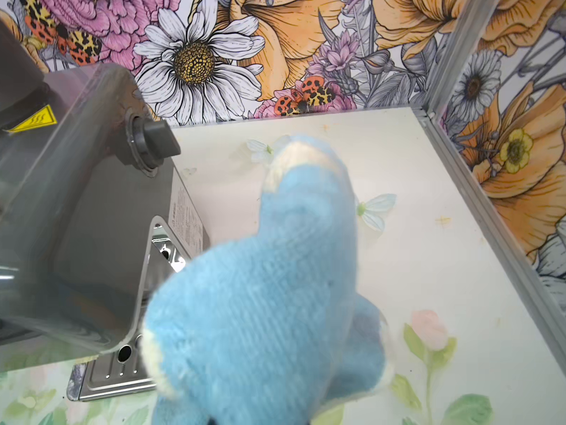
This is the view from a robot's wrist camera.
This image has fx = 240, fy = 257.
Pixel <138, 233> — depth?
Approx. 166 millimeters.
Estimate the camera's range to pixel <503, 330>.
Approx. 327 millimeters.
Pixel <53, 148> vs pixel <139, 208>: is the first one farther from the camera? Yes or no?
No.
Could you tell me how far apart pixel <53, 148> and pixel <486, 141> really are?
Approx. 646 millimeters.
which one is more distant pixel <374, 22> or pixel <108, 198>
Pixel <374, 22>.
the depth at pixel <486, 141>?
Approx. 506 millimeters.
